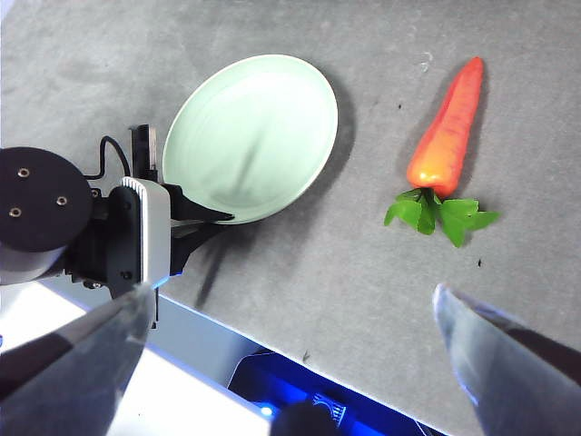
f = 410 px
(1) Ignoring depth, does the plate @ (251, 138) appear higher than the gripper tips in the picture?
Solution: Yes.
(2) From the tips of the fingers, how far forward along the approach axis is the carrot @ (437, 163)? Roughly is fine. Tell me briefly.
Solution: Around 20cm to go.
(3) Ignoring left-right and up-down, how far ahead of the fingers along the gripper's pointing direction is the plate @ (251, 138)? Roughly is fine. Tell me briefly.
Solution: Around 34cm forward.
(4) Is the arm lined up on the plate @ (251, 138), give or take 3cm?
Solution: No
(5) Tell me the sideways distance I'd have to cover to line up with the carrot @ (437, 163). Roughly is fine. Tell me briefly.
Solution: Roughly 11cm right.
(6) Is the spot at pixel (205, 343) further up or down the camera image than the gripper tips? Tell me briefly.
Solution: In the camera image, the spot at pixel (205, 343) appears further down.
